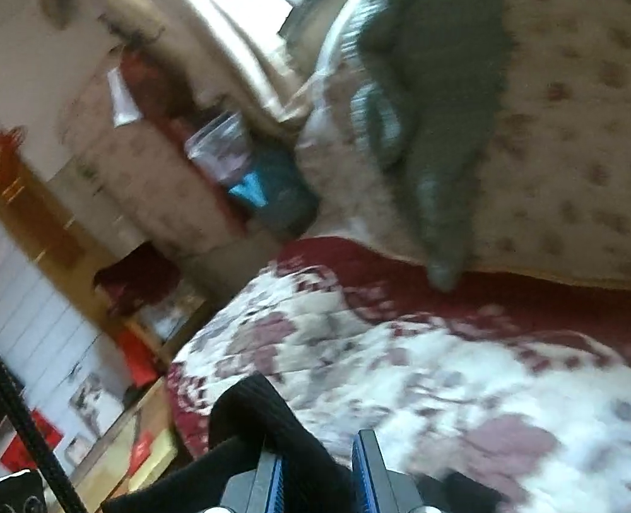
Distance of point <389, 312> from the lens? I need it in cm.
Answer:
65.2 centimeters
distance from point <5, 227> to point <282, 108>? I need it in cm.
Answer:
173.1 centimeters
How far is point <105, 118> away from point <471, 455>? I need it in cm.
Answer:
179.2 centimeters
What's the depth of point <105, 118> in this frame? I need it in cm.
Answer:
147.9 centimeters
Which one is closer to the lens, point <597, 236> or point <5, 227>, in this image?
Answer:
point <597, 236>
